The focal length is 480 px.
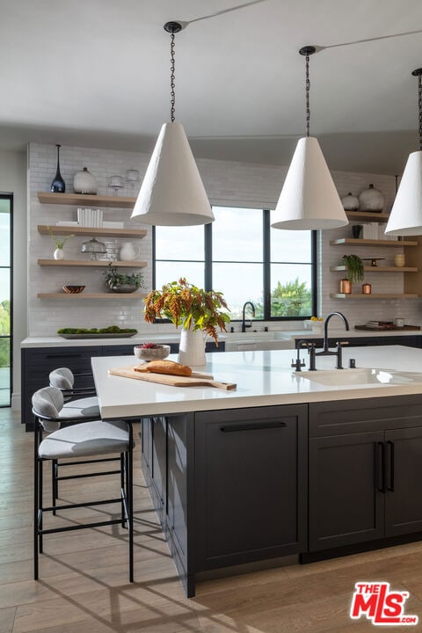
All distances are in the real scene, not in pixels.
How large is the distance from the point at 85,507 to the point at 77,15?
10.3 ft

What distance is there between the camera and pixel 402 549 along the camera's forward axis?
2523 mm

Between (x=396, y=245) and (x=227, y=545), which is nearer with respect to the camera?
(x=227, y=545)

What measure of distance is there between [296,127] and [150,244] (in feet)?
7.18

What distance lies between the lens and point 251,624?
195 centimetres

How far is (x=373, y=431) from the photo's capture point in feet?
7.84

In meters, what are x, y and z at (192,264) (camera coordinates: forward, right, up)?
(6.26, -0.24, 0.68)

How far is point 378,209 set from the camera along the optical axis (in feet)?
21.6

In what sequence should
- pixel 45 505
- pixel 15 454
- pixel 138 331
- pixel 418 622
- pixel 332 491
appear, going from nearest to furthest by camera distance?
pixel 418 622, pixel 332 491, pixel 45 505, pixel 15 454, pixel 138 331

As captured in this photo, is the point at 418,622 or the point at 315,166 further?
the point at 315,166

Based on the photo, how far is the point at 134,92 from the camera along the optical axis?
417 cm

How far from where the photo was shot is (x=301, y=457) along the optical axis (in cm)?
227

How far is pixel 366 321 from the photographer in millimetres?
6902

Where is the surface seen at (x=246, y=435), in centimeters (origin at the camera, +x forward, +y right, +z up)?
(217, 16, -54)

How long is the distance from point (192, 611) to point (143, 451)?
164 cm

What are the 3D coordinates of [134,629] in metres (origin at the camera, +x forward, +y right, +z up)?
(1.92, -0.31, -1.26)

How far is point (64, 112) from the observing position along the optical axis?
462 centimetres

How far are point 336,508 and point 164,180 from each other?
71.5 inches

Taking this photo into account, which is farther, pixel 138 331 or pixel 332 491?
pixel 138 331

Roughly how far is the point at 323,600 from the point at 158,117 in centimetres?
427

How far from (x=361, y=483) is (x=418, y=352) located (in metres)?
1.66

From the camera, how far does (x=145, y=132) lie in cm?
512

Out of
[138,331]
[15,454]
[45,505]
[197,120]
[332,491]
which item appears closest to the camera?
[332,491]
